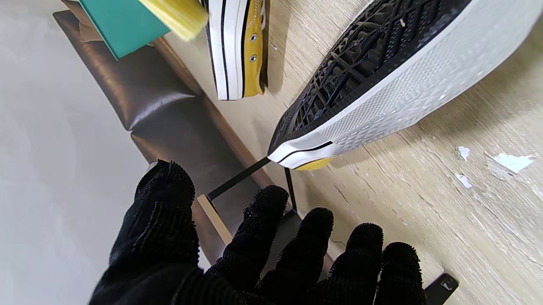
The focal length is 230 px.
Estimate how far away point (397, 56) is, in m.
0.087
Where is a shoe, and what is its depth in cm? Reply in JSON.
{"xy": [236, 24], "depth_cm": 21.6}
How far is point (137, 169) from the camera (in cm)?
54.6
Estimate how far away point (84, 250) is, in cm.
47.1
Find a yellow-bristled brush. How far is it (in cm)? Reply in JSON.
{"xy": [181, 14], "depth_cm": 19.1}
